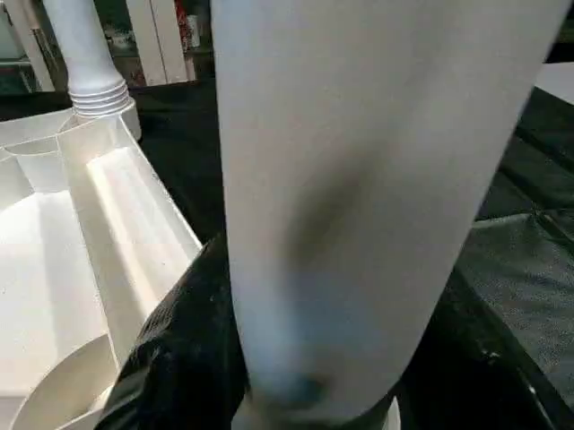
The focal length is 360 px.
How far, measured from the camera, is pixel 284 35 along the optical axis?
39mm

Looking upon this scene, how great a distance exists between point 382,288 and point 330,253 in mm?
11

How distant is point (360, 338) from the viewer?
6.2cm

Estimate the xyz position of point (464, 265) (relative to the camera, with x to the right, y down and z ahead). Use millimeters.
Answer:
(114, 31, 225)

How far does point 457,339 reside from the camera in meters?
0.064

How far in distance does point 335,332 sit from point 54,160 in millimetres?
324

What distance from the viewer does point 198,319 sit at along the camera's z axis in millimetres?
64

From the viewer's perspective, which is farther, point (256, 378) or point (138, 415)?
point (256, 378)

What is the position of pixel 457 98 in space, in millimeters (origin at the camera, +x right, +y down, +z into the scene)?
(20, -14, 40)

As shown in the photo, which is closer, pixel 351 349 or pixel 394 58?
pixel 394 58

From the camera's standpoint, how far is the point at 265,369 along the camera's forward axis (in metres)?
0.071

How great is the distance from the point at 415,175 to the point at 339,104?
0.014 meters

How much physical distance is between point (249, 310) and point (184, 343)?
0.042ft

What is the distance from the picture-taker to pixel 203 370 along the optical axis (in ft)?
0.199

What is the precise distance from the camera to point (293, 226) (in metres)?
0.051

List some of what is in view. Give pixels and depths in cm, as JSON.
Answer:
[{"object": "thick leg", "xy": [359, 179], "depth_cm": 4.6}]

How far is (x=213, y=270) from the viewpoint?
74mm
